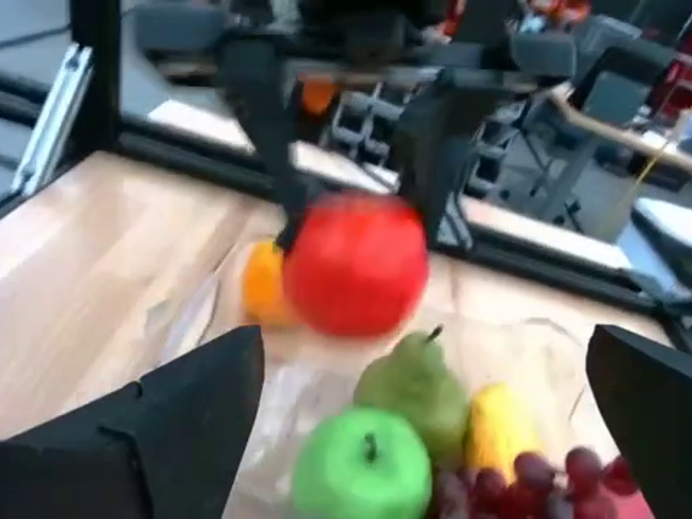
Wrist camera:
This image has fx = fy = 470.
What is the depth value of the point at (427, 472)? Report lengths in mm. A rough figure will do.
approximately 248 millimeters

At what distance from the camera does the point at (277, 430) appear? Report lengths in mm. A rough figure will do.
approximately 326 millimeters

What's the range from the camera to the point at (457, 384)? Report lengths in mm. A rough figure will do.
approximately 312 millimeters

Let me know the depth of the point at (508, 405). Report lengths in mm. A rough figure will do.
approximately 322 millimeters

